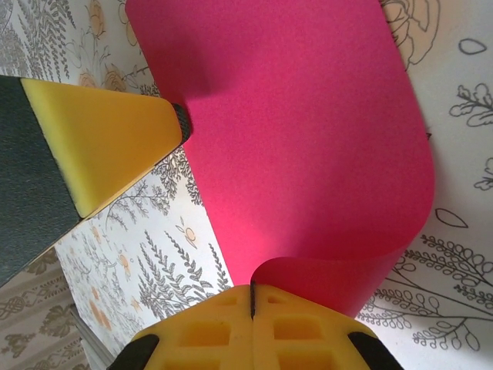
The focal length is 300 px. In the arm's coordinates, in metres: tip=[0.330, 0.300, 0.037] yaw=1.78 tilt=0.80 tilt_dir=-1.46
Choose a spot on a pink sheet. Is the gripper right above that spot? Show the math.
Pink sheet: at (306, 148)
Going straight down, the gripper lands at: (295, 268)
Offset right in the picture: about 0.002 m
Offset up in the picture: about 0.044 m
Picture right, in the arm's axes = (cos(yaw), sin(yaw)) = (cos(1.78), sin(1.78)) = (-0.208, 0.978)
Picture up, in the arm's axes = (-sin(yaw), cos(yaw)) = (-0.978, -0.208)
Move = offset right * picture right + offset up * picture up = 0.002 * (-0.208, 0.978) + 0.044 * (-0.978, -0.208) = (-0.043, -0.007) m
Goal = tip + move = (0.330, 0.300) + (-0.043, -0.007) = (0.287, 0.293) m
Distance to move = sqrt((-0.043)^2 + (-0.007)^2) = 0.044 m
Lined up (within 0.02 m)? 0.044 >= 0.02, so no
